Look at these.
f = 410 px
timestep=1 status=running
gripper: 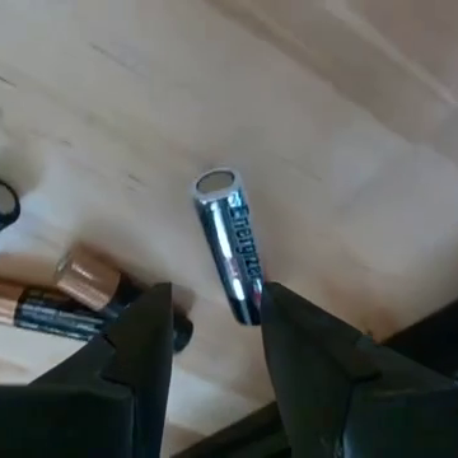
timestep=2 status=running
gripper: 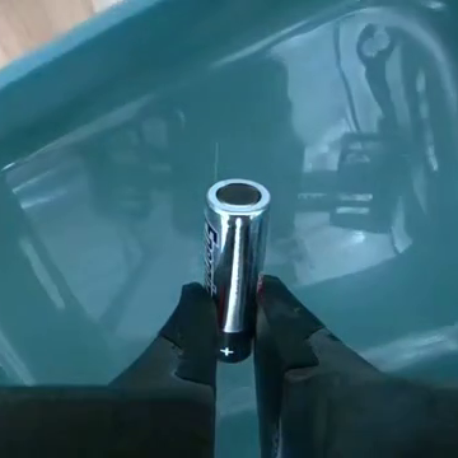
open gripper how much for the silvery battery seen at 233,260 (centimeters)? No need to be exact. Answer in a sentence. A gripper closing on the silvery battery seen at 233,260 needs an opening of about 1 centimetre.
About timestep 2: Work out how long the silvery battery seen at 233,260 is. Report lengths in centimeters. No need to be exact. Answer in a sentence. Along its longest axis, the silvery battery seen at 233,260 measures 4 centimetres.
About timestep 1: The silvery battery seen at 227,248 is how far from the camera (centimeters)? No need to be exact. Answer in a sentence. The camera is separated from the silvery battery seen at 227,248 by 11 centimetres.
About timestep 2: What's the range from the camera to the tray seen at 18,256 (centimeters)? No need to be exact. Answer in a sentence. From where the picture was taken, the tray seen at 18,256 is about 14 centimetres away.
